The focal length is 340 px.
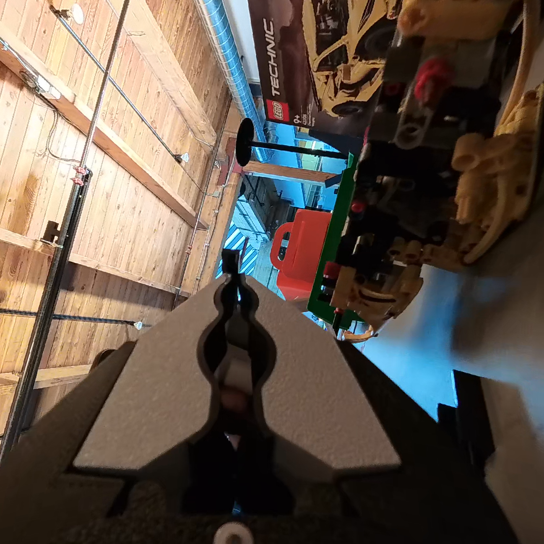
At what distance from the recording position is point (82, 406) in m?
0.07

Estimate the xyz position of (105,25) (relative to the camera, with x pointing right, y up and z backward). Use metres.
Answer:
(-1.635, 2.316, -3.422)

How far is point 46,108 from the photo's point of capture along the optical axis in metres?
2.91

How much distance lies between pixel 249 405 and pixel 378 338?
25.8 centimetres

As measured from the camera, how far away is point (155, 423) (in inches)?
2.62

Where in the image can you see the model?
[417, 179]

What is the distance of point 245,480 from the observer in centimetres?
18.8

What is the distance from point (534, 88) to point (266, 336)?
0.17 m

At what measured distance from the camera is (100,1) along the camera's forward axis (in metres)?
3.33

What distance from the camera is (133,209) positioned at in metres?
4.29

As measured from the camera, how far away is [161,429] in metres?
0.07

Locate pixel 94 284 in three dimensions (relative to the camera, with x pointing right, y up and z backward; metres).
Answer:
(-2.108, -0.174, -3.794)

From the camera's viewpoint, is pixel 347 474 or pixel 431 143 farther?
pixel 431 143

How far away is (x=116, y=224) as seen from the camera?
4030 millimetres

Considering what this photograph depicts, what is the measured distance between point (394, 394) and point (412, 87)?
0.263 feet

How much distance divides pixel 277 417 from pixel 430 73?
88 millimetres
